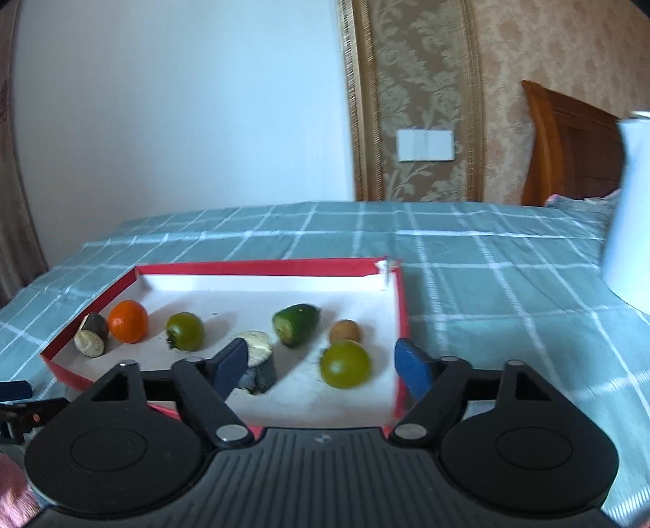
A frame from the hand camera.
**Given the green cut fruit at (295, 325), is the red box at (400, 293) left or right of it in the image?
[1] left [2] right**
2

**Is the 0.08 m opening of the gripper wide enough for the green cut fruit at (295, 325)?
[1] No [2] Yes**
2

